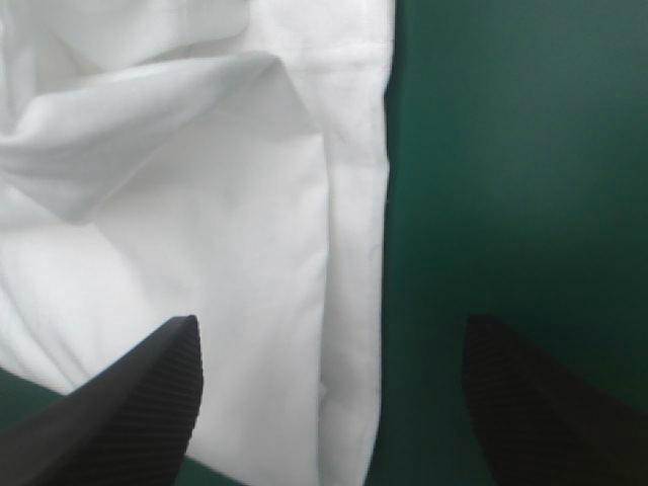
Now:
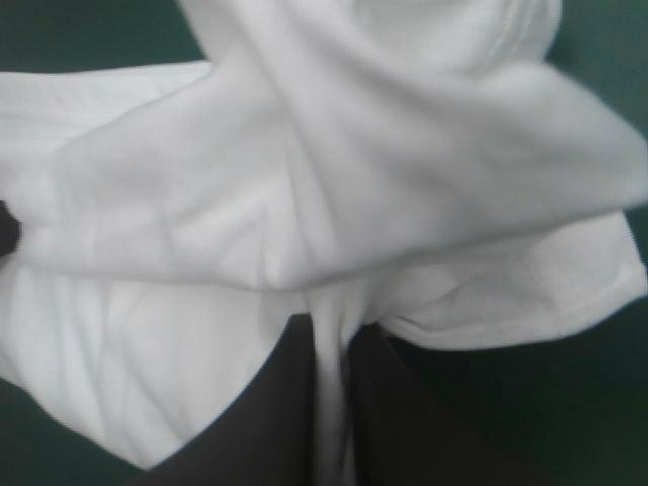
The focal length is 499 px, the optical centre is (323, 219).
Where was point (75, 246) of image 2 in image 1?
out of view
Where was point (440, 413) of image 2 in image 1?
on the gripper
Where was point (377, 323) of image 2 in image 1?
moved
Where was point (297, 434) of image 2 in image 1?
on the gripper
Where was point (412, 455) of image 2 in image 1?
on the gripper
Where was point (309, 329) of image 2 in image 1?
on the gripper
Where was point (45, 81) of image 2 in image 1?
out of view
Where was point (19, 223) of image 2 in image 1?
out of view
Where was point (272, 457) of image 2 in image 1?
on the gripper
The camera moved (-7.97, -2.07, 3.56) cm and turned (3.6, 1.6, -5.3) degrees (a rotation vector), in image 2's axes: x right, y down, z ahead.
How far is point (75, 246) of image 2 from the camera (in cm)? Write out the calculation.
In image 1: out of view, so can't triangulate
Estimated depth ~ 19.9 cm
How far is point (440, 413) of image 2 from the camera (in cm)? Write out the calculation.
In image 1: it moves with the camera, so can't triangulate
Estimated depth ~ 7.7 cm
